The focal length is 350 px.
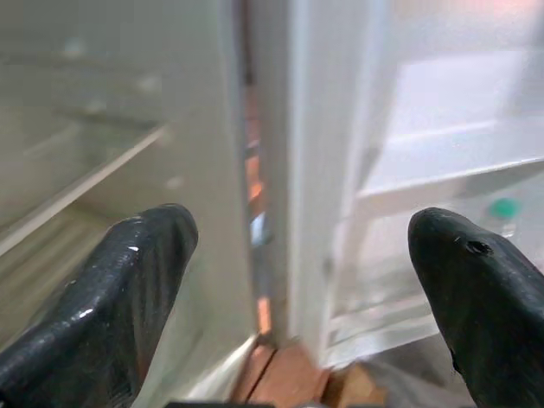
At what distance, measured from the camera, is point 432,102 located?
1.204ft

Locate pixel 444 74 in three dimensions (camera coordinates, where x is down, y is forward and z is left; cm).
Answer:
(-13.1, 35.0, -17.5)

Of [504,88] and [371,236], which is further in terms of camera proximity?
[371,236]

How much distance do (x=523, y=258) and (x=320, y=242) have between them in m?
0.31

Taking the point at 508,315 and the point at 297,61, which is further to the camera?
the point at 297,61

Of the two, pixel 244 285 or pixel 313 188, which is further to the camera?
pixel 244 285

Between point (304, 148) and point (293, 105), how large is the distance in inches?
1.58

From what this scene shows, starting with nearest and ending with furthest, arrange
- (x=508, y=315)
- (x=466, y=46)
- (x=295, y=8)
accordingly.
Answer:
(x=508, y=315) → (x=295, y=8) → (x=466, y=46)

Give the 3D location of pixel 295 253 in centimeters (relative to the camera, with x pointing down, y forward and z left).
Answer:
(6.3, 43.9, -2.9)

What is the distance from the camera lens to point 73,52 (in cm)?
34.9

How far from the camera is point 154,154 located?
1.335ft

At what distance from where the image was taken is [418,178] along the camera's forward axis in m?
0.36

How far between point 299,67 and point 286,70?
15 millimetres

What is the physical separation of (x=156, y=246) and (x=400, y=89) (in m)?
0.33

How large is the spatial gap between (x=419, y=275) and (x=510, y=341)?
36 mm

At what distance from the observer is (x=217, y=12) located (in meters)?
0.29

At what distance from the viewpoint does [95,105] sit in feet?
1.26

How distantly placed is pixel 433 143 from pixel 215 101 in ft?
0.81

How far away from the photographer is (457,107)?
38.2cm

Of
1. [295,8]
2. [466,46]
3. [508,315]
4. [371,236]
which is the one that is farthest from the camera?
[371,236]

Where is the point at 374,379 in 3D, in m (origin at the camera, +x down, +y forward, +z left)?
(0.423, 0.835, -0.248)

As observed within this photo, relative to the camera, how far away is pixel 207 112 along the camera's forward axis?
35.2 centimetres

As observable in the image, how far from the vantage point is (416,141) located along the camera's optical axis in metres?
0.39
